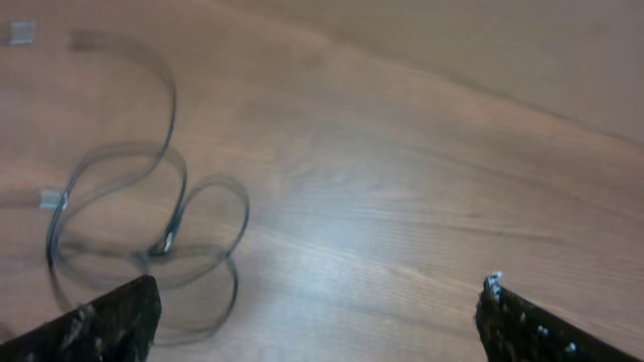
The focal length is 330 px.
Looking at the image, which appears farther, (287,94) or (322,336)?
(287,94)

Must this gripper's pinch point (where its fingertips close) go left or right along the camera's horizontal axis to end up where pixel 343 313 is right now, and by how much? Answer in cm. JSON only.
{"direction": "right", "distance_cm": 3.1}

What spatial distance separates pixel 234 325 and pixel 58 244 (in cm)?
26.0

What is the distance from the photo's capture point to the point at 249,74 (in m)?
0.553

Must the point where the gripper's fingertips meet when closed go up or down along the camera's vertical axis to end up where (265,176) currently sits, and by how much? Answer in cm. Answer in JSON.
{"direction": "up", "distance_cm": 4.2}

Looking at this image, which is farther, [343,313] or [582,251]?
[582,251]

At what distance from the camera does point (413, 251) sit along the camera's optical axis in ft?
1.746

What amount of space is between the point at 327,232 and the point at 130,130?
338 millimetres

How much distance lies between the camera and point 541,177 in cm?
62.3

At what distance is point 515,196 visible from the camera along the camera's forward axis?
0.601 m

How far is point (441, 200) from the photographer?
566 mm

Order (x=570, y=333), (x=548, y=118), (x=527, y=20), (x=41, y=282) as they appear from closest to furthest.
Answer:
1. (x=570, y=333)
2. (x=41, y=282)
3. (x=527, y=20)
4. (x=548, y=118)

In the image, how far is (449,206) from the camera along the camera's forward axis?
0.567 meters

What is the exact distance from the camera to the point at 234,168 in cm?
50.8

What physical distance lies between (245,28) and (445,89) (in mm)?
389

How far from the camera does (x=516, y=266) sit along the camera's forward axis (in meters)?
0.564

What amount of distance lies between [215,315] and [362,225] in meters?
0.253

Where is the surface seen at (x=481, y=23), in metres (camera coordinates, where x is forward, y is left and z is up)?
(0.510, -0.249, 0.249)

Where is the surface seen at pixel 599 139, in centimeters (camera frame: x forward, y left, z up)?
(67.9, -58.0, 8.9)

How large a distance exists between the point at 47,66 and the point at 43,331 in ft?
1.955

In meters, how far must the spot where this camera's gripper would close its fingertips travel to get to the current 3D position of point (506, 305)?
0.049

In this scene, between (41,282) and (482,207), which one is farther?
(482,207)

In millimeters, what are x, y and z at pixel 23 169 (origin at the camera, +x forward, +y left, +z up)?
(448, 416, 17)

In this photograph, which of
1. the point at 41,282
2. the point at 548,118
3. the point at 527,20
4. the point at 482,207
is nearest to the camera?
the point at 41,282

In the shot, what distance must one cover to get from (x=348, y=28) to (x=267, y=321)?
503 millimetres

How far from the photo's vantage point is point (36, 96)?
0.475 m

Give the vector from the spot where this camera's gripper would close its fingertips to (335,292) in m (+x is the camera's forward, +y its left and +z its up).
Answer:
(0.396, -0.019, -0.133)
